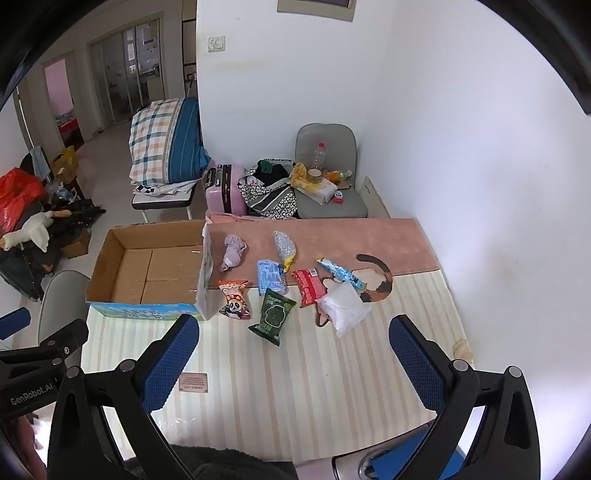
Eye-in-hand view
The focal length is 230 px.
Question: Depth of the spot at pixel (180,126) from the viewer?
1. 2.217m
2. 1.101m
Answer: 2

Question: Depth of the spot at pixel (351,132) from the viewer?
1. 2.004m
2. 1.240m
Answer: 2

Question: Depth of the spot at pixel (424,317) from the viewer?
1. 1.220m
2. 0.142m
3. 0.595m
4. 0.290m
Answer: 3

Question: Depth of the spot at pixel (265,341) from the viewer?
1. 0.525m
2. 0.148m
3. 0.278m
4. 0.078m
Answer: 1

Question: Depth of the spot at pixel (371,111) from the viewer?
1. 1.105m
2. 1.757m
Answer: 1

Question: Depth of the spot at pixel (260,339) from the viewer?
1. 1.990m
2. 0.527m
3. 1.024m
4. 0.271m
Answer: 2

